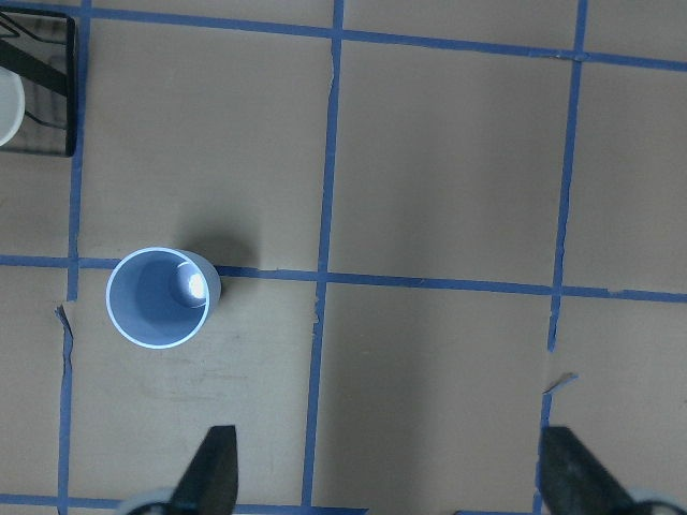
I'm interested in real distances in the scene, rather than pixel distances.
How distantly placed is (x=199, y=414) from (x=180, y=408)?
0.062ft

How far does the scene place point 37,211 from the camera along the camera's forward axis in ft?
1.557

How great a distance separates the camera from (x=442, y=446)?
50.8 cm

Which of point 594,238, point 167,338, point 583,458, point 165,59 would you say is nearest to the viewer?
point 583,458

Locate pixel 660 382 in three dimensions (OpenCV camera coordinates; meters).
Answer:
(0.328, 0.132, 0.520)

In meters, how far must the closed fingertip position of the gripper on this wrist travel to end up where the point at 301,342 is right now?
0.341

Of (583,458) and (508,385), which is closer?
(583,458)

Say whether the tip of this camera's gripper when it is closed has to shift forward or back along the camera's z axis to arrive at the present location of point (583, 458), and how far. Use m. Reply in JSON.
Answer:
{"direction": "back", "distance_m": 0.037}

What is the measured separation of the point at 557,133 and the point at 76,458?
57.8 centimetres

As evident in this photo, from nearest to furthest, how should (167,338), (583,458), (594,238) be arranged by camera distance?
(583,458) < (167,338) < (594,238)

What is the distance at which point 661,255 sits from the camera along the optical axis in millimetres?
514

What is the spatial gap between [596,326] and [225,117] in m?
0.430

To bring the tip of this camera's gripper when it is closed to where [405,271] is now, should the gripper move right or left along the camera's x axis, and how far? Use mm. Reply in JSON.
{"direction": "right", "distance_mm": 45}

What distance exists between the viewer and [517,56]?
496 mm

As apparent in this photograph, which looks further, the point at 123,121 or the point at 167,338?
the point at 123,121

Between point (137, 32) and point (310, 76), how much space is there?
6.66 inches

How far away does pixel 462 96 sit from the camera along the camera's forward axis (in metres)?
0.494

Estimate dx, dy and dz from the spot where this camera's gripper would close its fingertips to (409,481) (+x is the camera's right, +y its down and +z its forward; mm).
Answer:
(51, 171, 347)

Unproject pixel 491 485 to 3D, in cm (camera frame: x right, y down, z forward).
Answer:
(14.8, 23.7, 51.2)

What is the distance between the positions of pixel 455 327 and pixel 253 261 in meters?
0.213

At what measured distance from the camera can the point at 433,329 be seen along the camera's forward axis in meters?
0.502

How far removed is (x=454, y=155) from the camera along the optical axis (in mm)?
496

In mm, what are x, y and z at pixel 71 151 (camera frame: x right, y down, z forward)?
(-263, -100, 471)

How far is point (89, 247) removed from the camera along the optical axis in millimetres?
480

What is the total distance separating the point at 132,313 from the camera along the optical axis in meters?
0.423

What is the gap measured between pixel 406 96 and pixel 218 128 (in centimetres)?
18.7

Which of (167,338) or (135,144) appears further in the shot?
(135,144)
